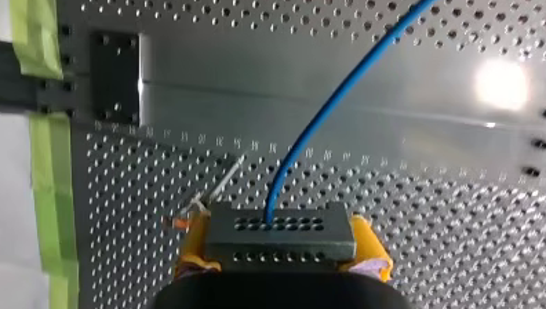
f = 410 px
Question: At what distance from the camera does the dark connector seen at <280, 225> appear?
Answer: Somewhere near 117 millimeters.

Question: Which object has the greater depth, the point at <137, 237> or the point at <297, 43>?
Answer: I think the point at <137, 237>.

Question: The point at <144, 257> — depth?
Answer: Maybe 511 millimeters.

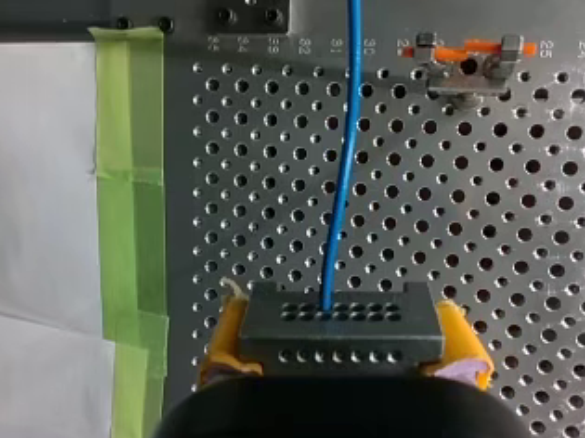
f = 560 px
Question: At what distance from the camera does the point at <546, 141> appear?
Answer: Somewhere near 313 millimeters.

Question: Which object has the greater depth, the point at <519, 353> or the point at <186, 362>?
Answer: I think the point at <186, 362>.

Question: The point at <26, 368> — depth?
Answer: Maybe 450 millimeters.

